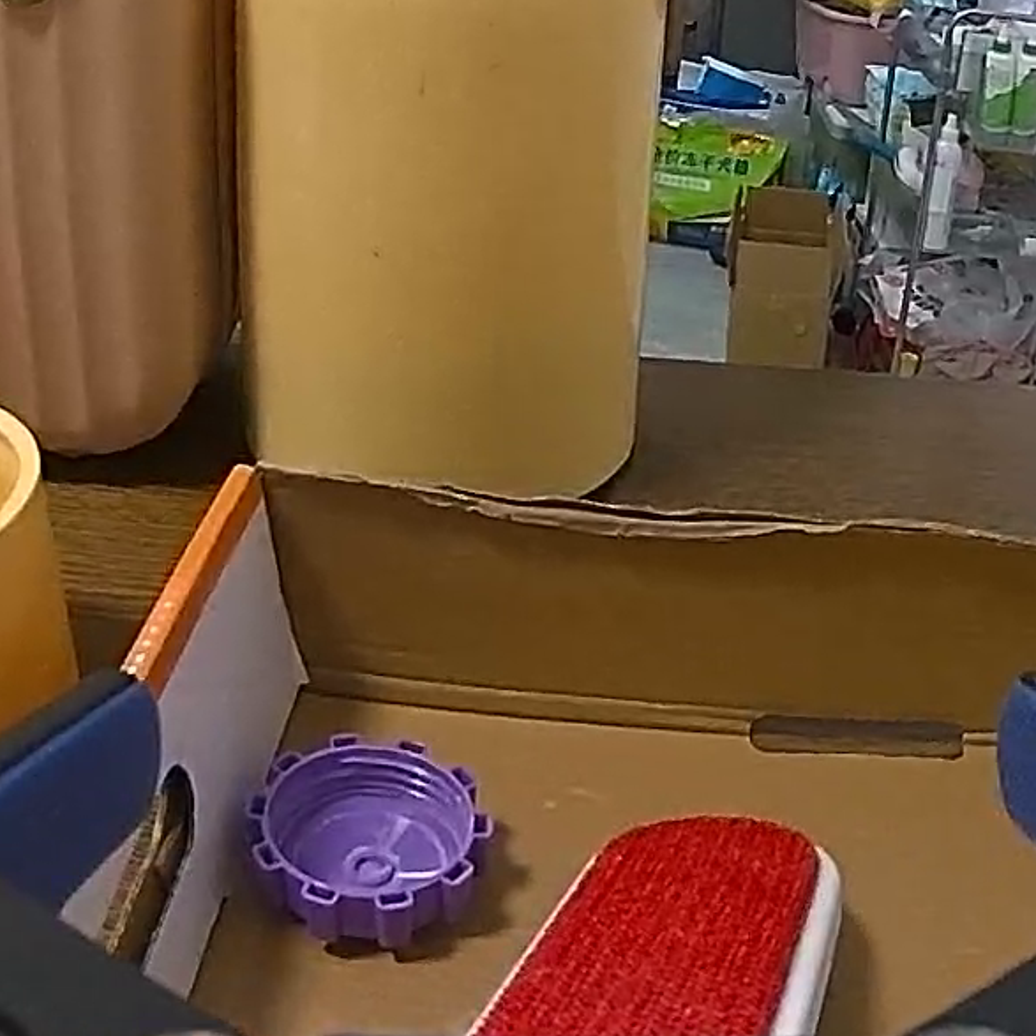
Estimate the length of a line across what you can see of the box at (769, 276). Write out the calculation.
True size: about 17.9 cm
Edges: (729, 274), (840, 280)
Apparent size = sqrt((840 - 729)^2 + (280 - 274)^2) = 111 px
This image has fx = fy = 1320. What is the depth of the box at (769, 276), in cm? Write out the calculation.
Distance from the camera = focal length * true size / apparent size = 1320 * 17.9 / 111 = 212.9 cm
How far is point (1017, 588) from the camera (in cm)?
32.2
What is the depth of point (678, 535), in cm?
31.9
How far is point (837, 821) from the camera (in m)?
0.314
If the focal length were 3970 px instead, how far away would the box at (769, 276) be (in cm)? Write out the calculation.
Distance from the camera = focal length * true size / apparent size = 3970 * 17.9 / 111 = 640.2 cm
